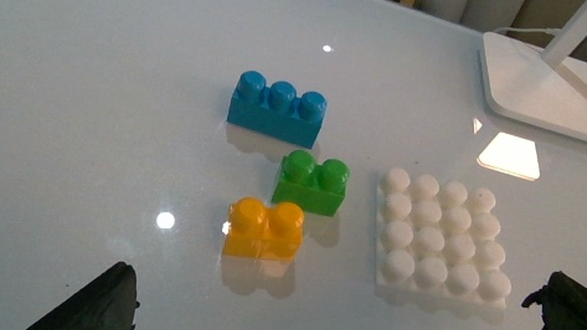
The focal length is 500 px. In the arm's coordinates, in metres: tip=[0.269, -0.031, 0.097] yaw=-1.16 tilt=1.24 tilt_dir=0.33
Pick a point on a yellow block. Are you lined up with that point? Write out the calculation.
Yellow block: pixel (262, 227)
Going straight down, the gripper lands: below the image
Error right in the image ≈ 0.031 m
Error up in the image ≈ 0.182 m
Image right, in the arm's axes = (cos(yaw), sin(yaw)) = (cos(-1.16), sin(-1.16)) = (0.399, -0.917)
Image up, in the arm's axes = (-sin(yaw), cos(yaw)) = (0.917, 0.399)
Move = error right × image right + error up × image up = 0.031 × (0.399, -0.917) + 0.182 × (0.917, 0.399) = (0.179, 0.044) m
Goal = tip + move = (0.269, -0.031) + (0.179, 0.044) = (0.448, 0.013) m
Distance to move = √(0.179² + 0.044²) = 0.184 m
Lined up (within 0.02 m)? 0.184 ≥ 0.02, so no
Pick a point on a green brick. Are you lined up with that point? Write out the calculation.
Green brick: pixel (313, 182)
Going straight down, the gripper lands: below the image
Error right in the image ≈ 0.076 m
Error up in the image ≈ 0.241 m
Image right, in the arm's axes = (cos(yaw), sin(yaw)) = (cos(-1.16), sin(-1.16)) = (0.399, -0.917)
Image up, in the arm's axes = (-sin(yaw), cos(yaw)) = (0.917, 0.399)
Move = error right × image right + error up × image up = 0.076 × (0.399, -0.917) + 0.241 × (0.917, 0.399) = (0.251, 0.026) m
Goal = tip + move = (0.269, -0.031) + (0.251, 0.026) = (0.520, -0.005) m
Distance to move = √(0.251² + 0.026²) = 0.252 m
Lined up (within 0.02 m)? 0.252 ≥ 0.02, so no
